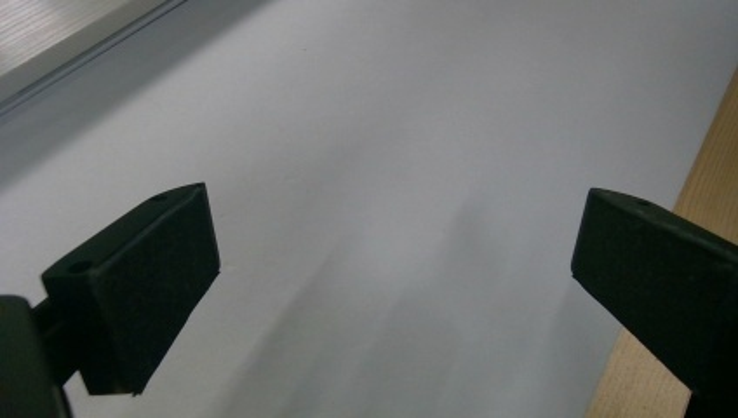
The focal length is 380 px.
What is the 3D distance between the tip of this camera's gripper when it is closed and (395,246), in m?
0.033

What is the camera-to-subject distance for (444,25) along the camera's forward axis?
209 mm

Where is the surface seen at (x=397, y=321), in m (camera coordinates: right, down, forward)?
(0.010, 0.038, 0.128)

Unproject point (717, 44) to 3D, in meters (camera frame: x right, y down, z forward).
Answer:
(0.185, -0.088, 0.200)

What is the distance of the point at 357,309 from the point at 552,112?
0.128 metres

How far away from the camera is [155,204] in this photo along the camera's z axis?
8.1cm

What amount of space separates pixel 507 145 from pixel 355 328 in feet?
0.335

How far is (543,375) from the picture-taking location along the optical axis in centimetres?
11.9

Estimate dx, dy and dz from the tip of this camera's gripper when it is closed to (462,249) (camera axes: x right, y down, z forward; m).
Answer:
(0.025, 0.013, 0.029)

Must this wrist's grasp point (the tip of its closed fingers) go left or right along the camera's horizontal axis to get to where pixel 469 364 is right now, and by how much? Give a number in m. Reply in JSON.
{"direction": "right", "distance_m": 0.022}

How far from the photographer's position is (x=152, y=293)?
70 mm

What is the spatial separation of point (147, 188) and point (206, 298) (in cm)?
5.8

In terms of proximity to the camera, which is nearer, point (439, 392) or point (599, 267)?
point (599, 267)

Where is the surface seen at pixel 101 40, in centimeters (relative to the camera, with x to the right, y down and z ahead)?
(-13.8, -8.7, 19.4)

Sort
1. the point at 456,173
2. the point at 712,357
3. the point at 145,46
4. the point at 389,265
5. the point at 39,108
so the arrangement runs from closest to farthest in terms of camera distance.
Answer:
the point at 712,357 < the point at 389,265 < the point at 456,173 < the point at 39,108 < the point at 145,46

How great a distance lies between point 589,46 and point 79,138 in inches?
10.11

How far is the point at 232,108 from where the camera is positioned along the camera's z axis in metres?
0.179

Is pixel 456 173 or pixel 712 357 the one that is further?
pixel 456 173

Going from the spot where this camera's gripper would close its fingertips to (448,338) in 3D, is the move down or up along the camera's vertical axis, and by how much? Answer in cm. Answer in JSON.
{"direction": "down", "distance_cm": 4.1}

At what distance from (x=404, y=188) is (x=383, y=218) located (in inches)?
0.64

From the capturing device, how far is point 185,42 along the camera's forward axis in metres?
0.203

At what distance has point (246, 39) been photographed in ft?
0.671

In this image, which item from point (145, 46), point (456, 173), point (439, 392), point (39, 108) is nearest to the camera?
point (439, 392)

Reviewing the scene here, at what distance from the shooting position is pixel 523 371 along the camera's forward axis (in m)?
0.119

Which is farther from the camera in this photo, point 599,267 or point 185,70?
point 185,70

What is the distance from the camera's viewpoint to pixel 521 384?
117 millimetres

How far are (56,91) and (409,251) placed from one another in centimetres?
19.0
